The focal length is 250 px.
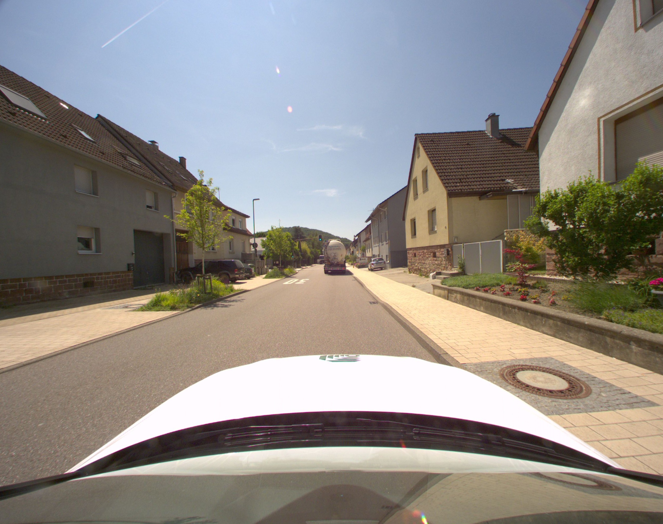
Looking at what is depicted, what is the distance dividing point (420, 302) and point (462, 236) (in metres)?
7.01

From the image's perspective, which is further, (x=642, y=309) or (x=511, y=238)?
(x=511, y=238)

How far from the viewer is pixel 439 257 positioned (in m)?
14.5

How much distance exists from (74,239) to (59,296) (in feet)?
8.31

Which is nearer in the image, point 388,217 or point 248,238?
point 388,217

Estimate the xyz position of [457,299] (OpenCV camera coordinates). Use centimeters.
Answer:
(354, 112, 725)

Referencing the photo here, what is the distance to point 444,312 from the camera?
6224 mm

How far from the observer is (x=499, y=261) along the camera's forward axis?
927cm

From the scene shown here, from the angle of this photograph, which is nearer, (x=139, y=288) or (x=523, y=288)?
(x=523, y=288)

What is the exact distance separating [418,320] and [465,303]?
197 centimetres

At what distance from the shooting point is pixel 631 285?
389 centimetres

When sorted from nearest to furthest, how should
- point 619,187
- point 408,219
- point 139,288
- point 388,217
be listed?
point 619,187, point 139,288, point 408,219, point 388,217

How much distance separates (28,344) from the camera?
16.0 ft

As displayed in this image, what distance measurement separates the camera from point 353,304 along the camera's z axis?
8746 mm

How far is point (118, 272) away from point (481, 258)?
18.3 m

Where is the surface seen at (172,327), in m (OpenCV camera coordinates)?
(-4.07, 1.64, 6.15)

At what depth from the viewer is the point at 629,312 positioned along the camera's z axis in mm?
3358

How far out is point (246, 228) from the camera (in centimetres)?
3309

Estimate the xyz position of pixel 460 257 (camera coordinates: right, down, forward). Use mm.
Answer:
(6071, -131, 12155)

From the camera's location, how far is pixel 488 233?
13.0 m

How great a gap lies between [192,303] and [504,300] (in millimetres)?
9674

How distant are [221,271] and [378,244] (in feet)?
79.4

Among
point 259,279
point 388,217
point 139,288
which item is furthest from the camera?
point 388,217
